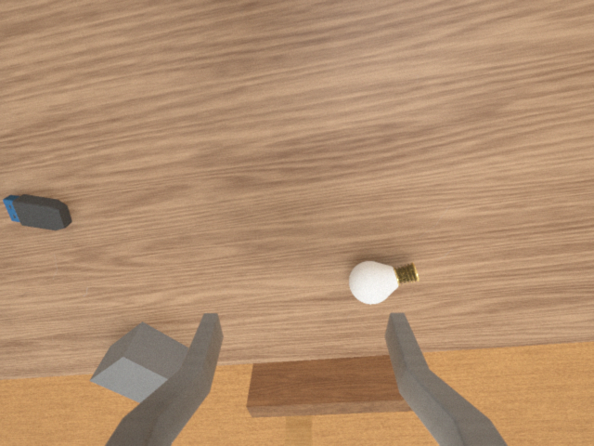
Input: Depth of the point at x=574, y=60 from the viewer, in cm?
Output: 14.5 cm
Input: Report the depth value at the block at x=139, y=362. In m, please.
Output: 0.250 m
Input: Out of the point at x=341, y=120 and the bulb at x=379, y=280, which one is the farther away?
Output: the bulb at x=379, y=280
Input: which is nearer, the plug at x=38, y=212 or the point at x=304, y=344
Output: the plug at x=38, y=212
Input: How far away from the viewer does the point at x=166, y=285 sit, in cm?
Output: 24.4 cm
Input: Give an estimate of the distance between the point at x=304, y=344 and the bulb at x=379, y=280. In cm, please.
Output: 12.1 cm
